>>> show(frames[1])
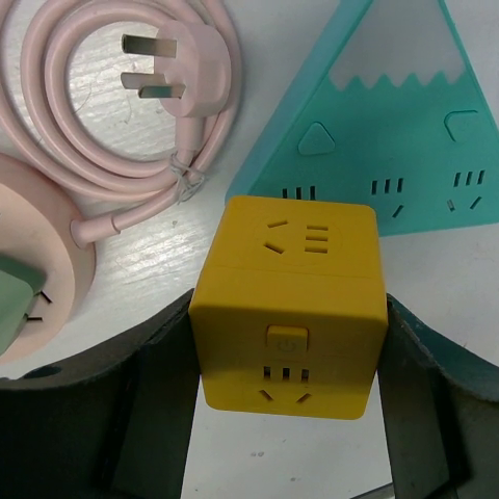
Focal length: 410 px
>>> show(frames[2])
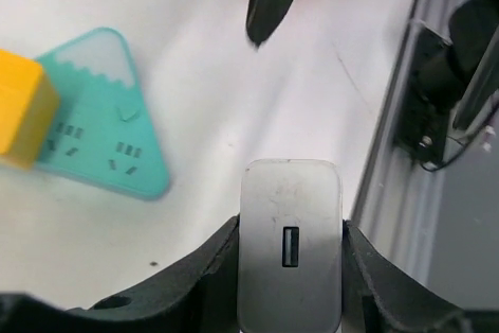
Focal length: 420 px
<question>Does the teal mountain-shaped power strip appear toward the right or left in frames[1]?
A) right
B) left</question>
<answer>A)</answer>
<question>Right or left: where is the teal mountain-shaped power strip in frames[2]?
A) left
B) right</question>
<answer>A)</answer>
